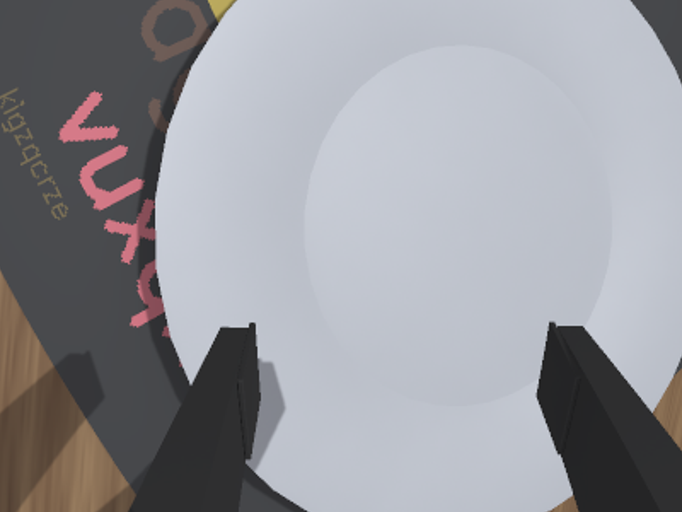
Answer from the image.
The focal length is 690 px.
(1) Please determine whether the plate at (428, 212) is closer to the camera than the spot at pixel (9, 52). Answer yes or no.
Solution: no
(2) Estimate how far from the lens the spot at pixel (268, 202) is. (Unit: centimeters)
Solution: I'd say 20.7 centimeters.
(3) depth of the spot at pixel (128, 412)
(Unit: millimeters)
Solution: It's about 204 millimeters away.
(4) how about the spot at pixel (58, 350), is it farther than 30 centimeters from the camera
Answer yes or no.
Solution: no
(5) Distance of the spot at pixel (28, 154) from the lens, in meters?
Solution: Depth: 0.188 meters.
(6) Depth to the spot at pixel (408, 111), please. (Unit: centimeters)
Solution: 22.7 centimeters, roughly.
